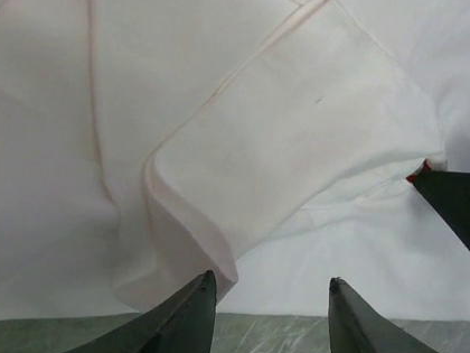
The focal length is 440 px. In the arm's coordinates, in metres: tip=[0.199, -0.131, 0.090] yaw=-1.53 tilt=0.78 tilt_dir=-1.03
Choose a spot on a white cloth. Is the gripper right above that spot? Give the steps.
White cloth: pixel (165, 121)
Spot straight below the gripper: (167, 207)
Offset right in the image ≈ 0.007 m
Offset up in the image ≈ 0.037 m
Image right, in the arm's axes = (cos(yaw), sin(yaw)) = (cos(-1.53), sin(-1.53)) = (0.041, -0.999)
Image up, in the arm's axes = (-sin(yaw), cos(yaw)) = (0.999, 0.041)
Move = offset right × image right + offset up × image up = 0.007 × (0.041, -0.999) + 0.037 × (0.999, 0.041) = (0.037, -0.005) m
New position = tip + move = (0.199, -0.131) + (0.037, -0.005) = (0.236, -0.136) m
Length of the move = √(0.037² + (-0.005)²) = 0.037 m
Lined up (within 0.02 m)? 0.037 ≥ 0.02, so no
